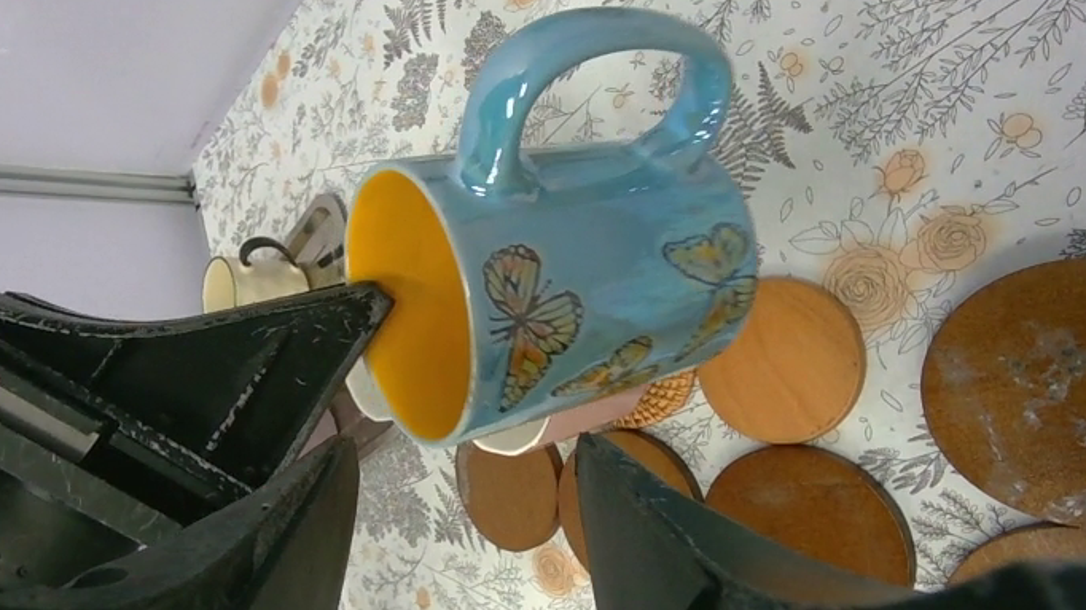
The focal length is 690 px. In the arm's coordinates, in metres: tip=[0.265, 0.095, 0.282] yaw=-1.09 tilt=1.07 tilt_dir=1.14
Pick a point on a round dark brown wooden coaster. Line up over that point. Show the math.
Round dark brown wooden coaster: at (1032, 354)
Where the gripper would land: (893, 359)
Offset right in the image ≈ 0.054 m
Offset up in the image ≈ 0.007 m
Image right, in the arm's axes = (cos(yaw), sin(yaw)) = (cos(-1.09), sin(-1.09)) = (0.462, -0.887)
Image up, in the arm's axes = (-sin(yaw), cos(yaw)) = (0.887, 0.462)
Move = offset right × image right + offset up × image up = 0.054 × (0.462, -0.887) + 0.007 × (0.887, 0.462) = (0.031, -0.045) m
Goal = tip + move = (0.265, 0.095) + (0.031, -0.045) = (0.296, 0.050) m
Distance to move = √(0.031² + (-0.045)²) = 0.055 m
Lined up to begin with (within 0.02 m)? 0.055 ≥ 0.02, so no
